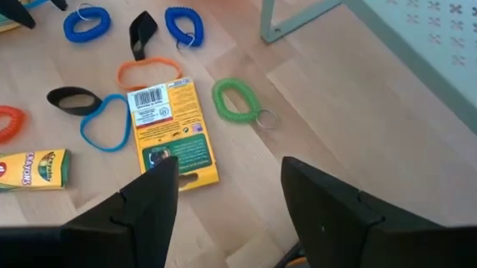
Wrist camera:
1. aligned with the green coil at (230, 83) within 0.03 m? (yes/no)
Yes
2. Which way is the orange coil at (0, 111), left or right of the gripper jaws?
left
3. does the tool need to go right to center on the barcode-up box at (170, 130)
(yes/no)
No
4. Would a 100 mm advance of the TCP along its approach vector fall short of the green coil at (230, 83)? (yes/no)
Yes
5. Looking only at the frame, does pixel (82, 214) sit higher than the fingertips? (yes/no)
No
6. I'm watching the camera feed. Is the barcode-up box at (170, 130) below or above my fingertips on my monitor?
Above
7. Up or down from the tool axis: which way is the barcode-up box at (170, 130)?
down
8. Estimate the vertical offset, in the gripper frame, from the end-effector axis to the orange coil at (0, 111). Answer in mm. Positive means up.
-38
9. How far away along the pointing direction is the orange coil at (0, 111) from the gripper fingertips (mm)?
189
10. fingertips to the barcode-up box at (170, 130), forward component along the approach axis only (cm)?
16
